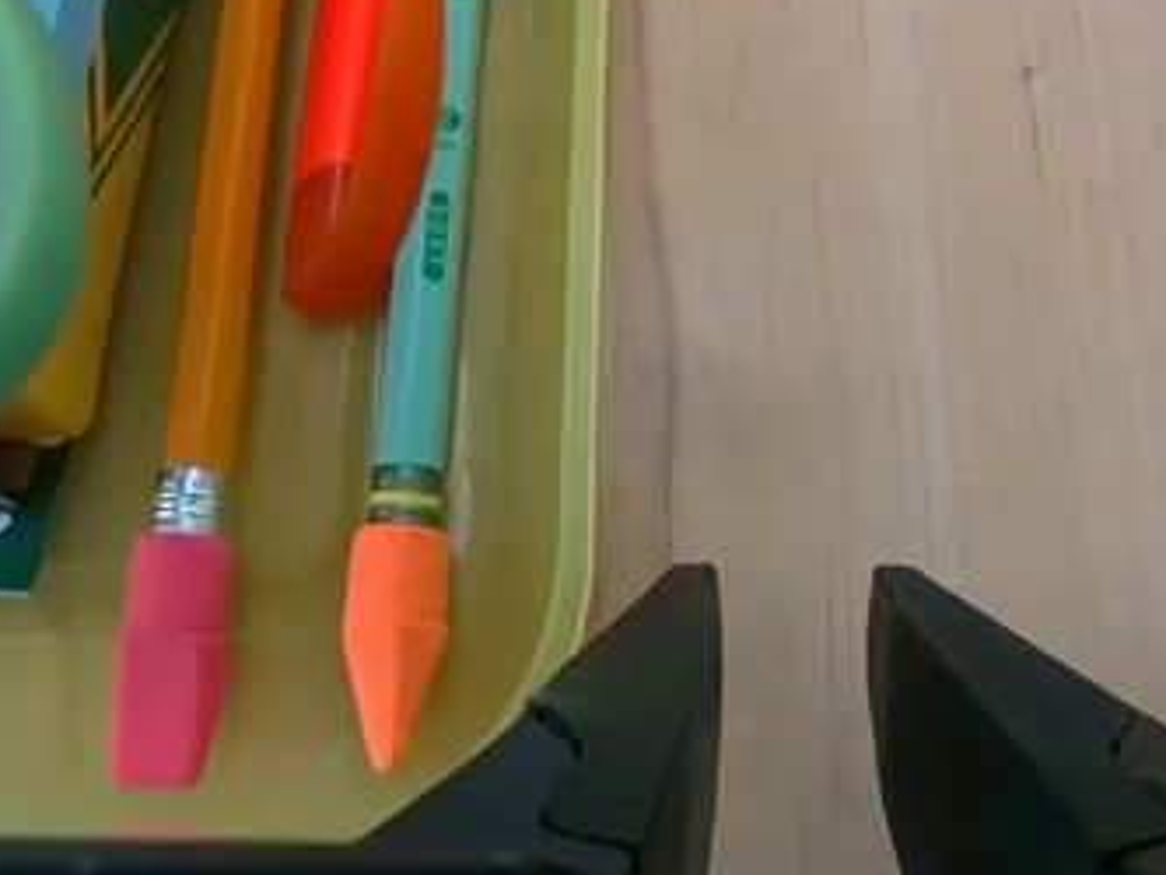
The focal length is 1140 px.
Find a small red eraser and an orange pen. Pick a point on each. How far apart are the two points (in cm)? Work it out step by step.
Small red eraser: pixel (176, 645), depth ~ 11.0 cm
Orange pen: pixel (376, 29), depth ~ 12.2 cm
Gap across the image ~ 6.6 cm
Depth gap = 12.2 - 11.0 = 1.2 cm
Straight-line distance = sqrt(gap across the image**2 + depth gap**2) = sqrt(6.6**2 + 1.2**2) = 6.7 cm
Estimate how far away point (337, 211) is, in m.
0.119
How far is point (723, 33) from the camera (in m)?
0.148
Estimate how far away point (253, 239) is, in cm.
12.6
